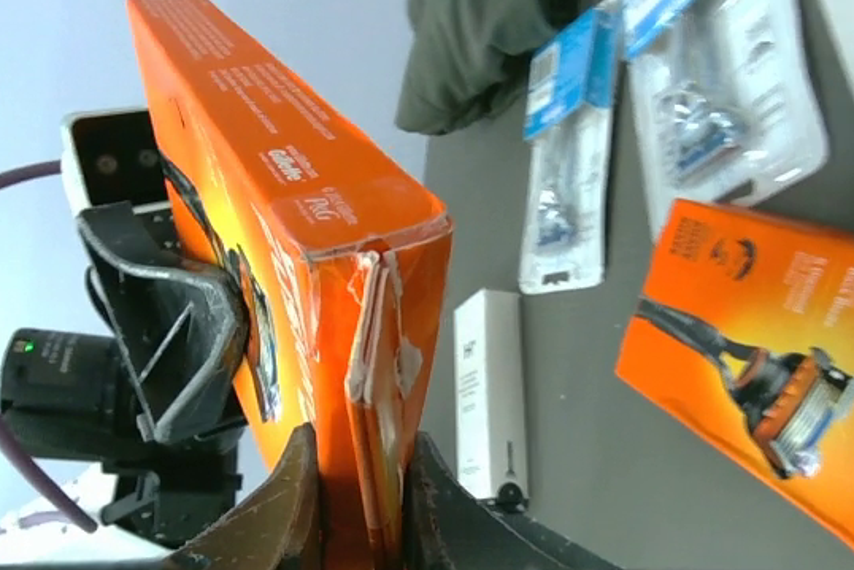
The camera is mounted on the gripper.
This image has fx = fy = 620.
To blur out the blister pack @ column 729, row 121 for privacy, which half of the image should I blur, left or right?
Right.

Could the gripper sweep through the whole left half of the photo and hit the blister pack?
No.

